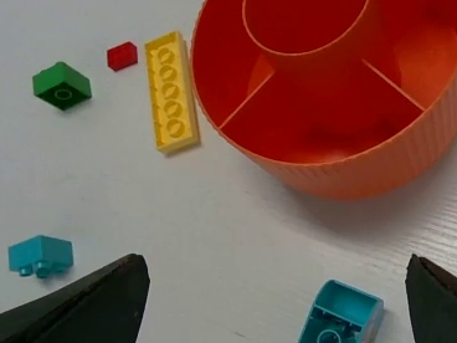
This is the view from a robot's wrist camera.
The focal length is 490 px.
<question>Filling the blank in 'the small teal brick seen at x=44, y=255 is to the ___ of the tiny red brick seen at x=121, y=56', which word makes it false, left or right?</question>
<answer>right</answer>
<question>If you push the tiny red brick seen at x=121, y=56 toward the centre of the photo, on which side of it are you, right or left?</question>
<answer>left</answer>
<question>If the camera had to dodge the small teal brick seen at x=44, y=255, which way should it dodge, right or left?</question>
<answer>right</answer>
